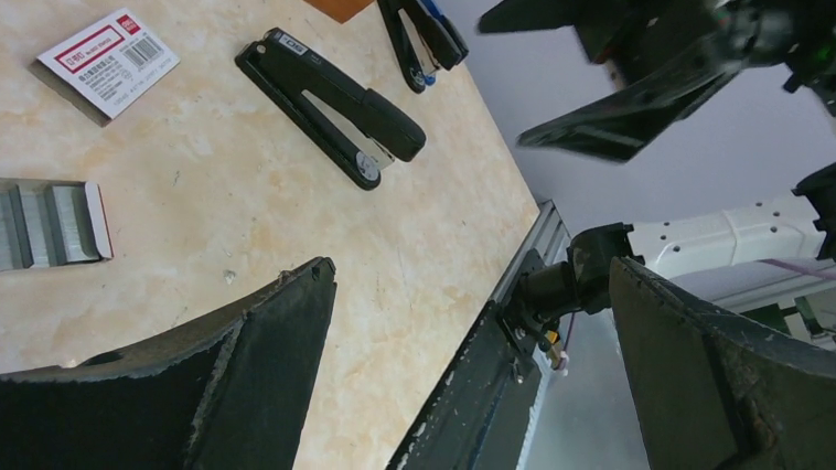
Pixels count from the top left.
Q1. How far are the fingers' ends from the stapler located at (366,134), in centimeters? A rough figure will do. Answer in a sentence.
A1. The gap between the jaw tips and the stapler located at (366,134) is about 27 centimeters.

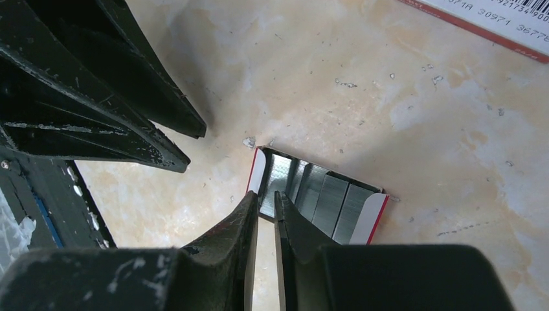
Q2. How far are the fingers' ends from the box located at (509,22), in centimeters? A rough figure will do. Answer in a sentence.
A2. The gap between the jaw tips and the box located at (509,22) is about 12 centimeters.

